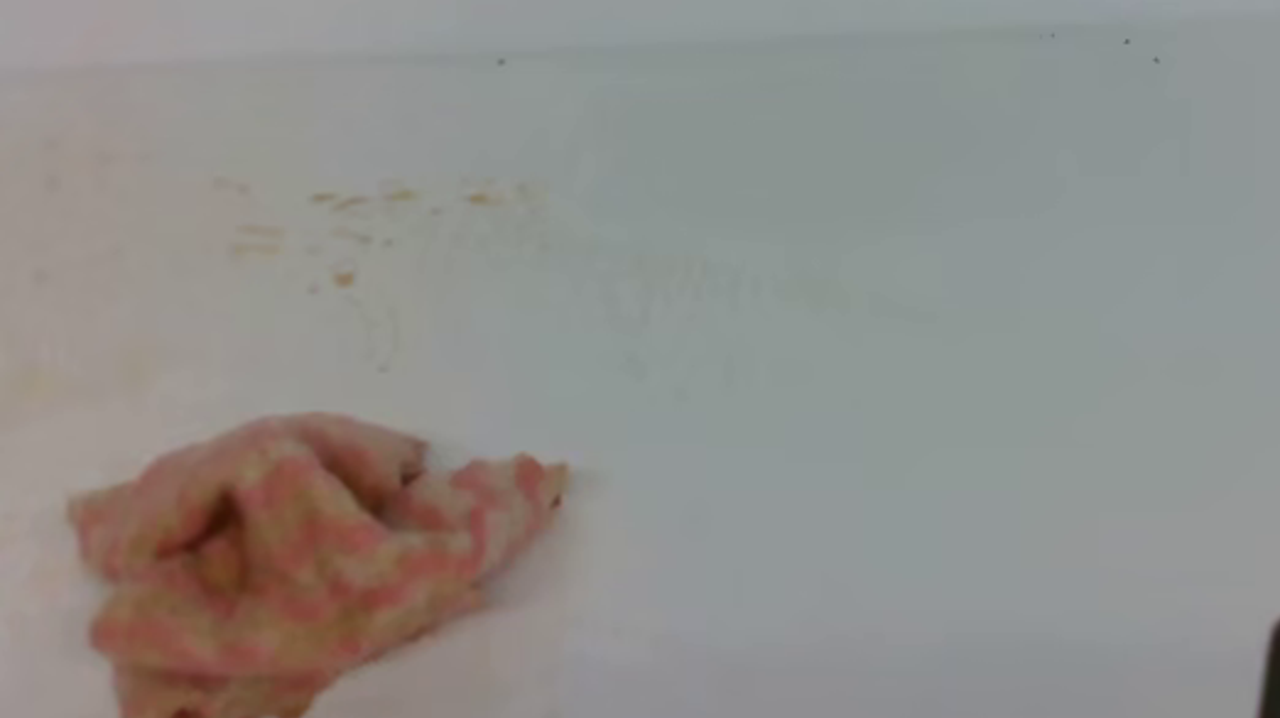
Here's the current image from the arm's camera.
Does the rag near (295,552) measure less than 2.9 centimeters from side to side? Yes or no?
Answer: no
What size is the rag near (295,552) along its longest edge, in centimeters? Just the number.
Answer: 11.1
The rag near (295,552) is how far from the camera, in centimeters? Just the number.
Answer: 33.1
